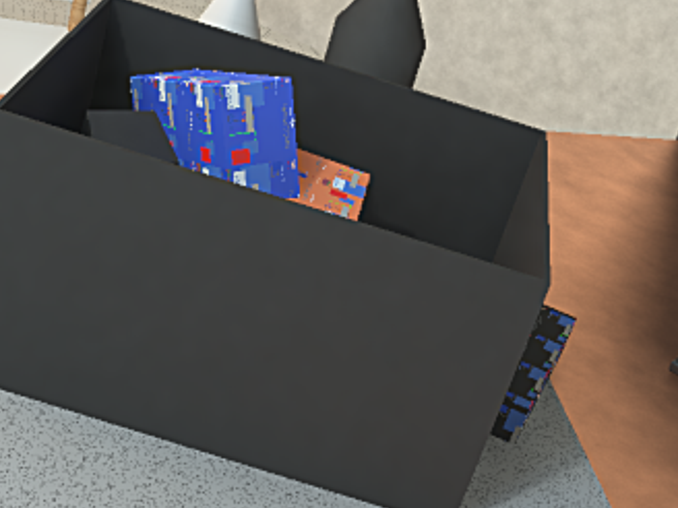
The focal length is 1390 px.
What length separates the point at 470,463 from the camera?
102.1cm

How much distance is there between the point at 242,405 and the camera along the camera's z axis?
3.359 feet

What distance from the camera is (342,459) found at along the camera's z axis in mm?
1033

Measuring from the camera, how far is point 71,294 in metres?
1.001

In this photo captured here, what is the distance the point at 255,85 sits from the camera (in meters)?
1.039

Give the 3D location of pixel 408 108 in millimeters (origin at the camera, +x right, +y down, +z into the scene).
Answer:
(61, -127, 1221)

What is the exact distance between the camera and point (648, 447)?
4.058 feet

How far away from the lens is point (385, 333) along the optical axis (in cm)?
98.3

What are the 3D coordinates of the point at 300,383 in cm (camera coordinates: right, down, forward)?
(-2.8, 9.4, 100.9)

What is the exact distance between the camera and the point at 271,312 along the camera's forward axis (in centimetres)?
98.7

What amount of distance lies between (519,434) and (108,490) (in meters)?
0.385

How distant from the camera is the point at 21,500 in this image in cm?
94.2

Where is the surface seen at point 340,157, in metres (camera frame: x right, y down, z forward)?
(0.001, -0.086, 1.249)

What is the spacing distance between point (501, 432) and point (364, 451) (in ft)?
0.619
